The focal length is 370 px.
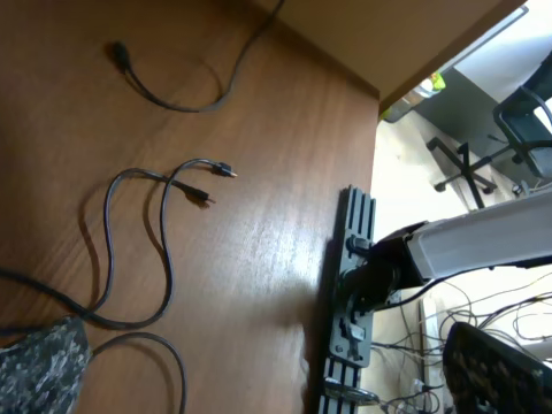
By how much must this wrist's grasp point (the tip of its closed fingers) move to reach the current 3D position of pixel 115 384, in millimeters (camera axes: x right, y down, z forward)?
(-162, 147, 281)

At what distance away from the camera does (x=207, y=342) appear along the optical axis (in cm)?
44.2

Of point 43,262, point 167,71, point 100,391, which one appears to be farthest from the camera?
point 167,71

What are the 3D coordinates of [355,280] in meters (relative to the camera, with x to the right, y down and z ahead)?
(0.112, 0.103, 0.526)

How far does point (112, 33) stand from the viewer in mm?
572

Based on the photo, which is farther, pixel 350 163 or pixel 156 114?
pixel 350 163

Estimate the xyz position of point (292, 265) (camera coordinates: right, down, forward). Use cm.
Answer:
(2.4, 8.6, 55.3)

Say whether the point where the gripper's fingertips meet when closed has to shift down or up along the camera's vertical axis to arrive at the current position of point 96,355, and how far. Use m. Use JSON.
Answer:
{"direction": "down", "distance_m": 0.119}

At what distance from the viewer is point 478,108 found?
8.873 ft

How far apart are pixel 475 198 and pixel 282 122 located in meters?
2.45

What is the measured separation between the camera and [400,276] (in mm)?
462

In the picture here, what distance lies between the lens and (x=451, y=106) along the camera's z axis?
108.69 inches

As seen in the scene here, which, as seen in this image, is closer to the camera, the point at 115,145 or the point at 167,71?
the point at 115,145

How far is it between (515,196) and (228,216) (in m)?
3.20

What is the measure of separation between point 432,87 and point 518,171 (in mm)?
1148

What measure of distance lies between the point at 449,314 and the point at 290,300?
168.6cm

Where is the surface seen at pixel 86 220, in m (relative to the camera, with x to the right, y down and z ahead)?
(-0.221, 0.015, 0.433)

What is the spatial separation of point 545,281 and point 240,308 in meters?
2.83

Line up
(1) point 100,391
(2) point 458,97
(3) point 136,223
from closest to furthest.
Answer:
1. (1) point 100,391
2. (3) point 136,223
3. (2) point 458,97

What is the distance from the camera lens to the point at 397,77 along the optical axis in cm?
86.3

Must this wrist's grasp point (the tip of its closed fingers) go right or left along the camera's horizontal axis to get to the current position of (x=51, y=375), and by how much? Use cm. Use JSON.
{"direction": "left", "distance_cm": 4.6}

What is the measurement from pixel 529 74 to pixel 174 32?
2.59 meters

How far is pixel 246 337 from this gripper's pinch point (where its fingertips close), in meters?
0.40

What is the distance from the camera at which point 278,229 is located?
569 millimetres

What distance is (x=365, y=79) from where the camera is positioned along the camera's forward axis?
0.89 m

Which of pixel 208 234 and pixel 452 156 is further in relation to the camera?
pixel 452 156

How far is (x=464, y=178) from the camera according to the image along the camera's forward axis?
9.135ft
